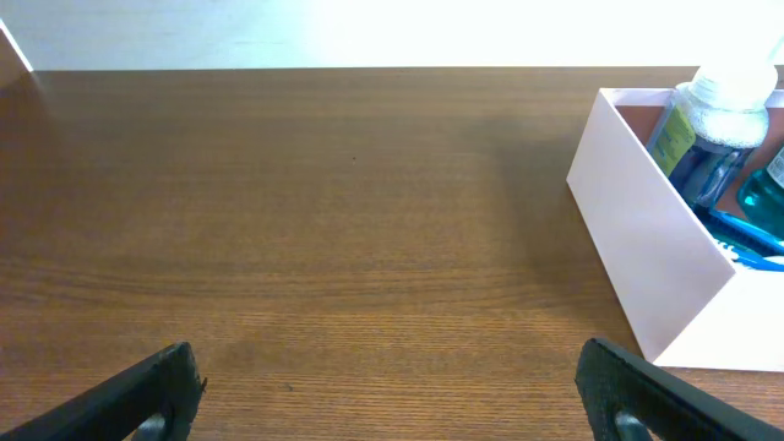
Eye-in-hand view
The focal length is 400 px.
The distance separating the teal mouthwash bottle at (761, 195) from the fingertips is 393 mm.
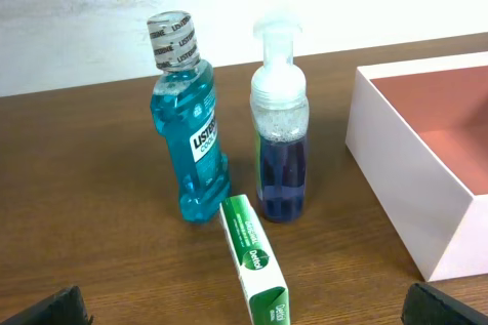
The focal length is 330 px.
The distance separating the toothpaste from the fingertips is 120 mm.
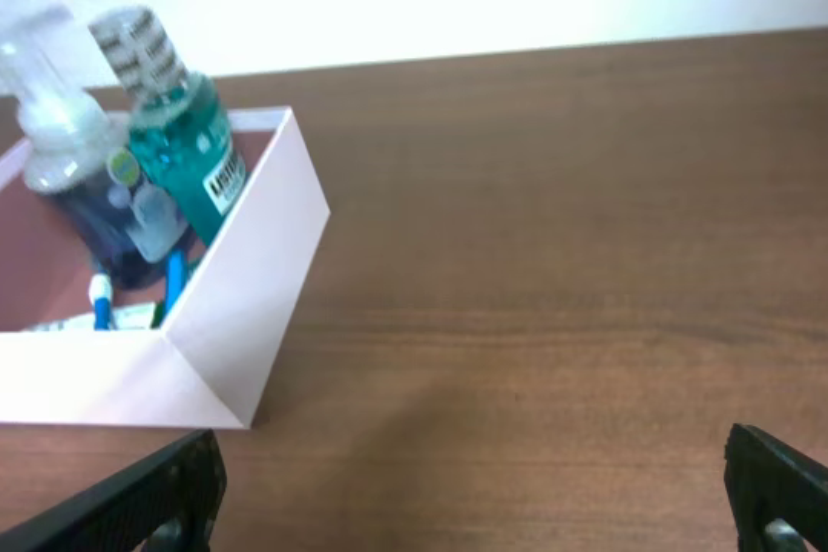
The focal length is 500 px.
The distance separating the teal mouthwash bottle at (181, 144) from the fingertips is 251 mm.
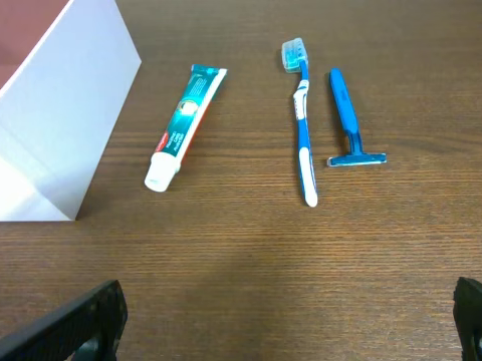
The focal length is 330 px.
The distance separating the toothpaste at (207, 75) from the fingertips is 263 mm.
